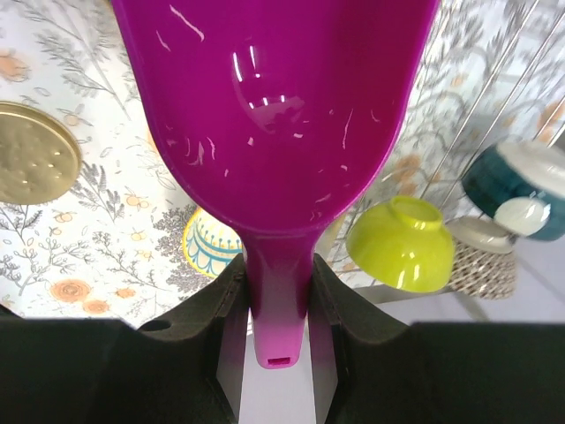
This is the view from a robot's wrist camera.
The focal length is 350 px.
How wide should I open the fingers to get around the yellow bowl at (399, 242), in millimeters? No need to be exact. around 99mm
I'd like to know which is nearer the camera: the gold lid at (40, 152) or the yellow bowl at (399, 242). the gold lid
